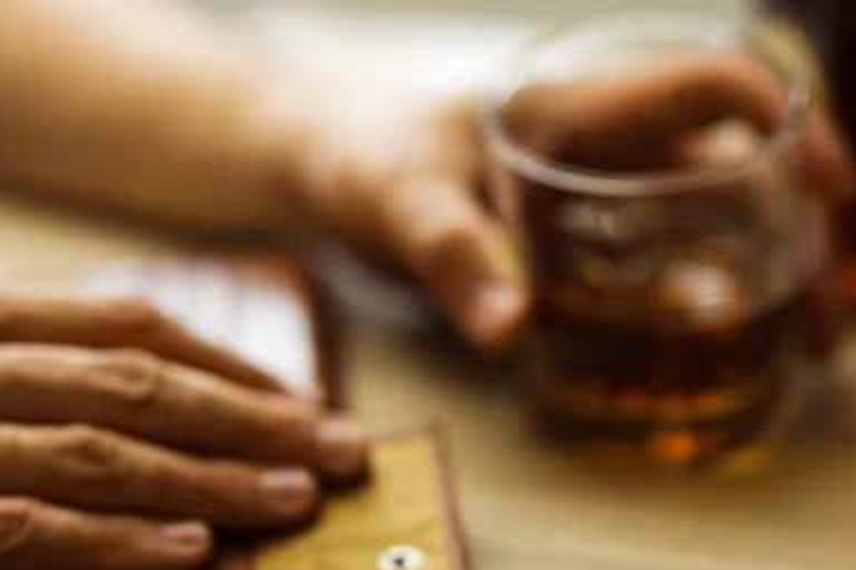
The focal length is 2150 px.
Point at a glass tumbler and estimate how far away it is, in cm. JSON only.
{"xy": [654, 230], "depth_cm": 56.8}
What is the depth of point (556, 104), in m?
0.579
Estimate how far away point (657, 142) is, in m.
0.596
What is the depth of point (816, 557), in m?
0.520
